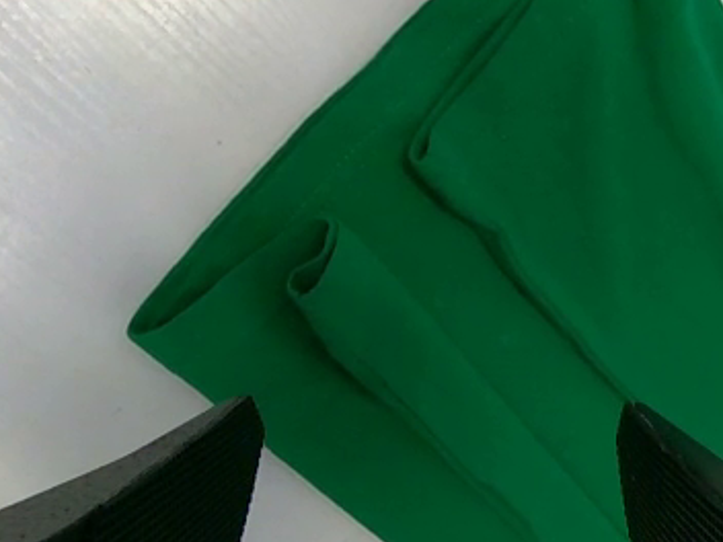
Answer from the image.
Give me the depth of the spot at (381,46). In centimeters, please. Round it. 25cm
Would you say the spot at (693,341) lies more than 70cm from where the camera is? no
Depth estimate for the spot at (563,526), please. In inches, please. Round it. 12in
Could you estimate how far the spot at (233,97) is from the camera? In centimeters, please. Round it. 25cm
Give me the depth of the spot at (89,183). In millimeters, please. 242mm
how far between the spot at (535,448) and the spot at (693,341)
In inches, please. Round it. 3in
